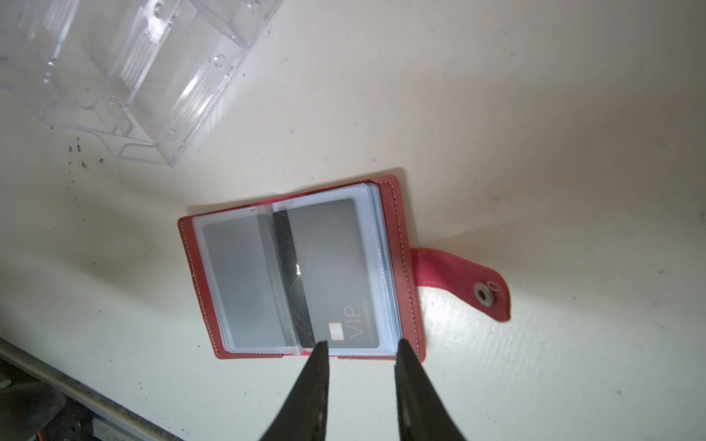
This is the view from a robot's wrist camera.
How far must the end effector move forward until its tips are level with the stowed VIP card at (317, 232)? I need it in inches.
2.6 in
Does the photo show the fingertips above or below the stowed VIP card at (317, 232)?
Below
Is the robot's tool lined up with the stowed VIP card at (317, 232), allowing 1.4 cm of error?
No
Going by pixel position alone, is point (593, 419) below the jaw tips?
Yes
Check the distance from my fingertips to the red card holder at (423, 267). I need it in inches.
2.4 in
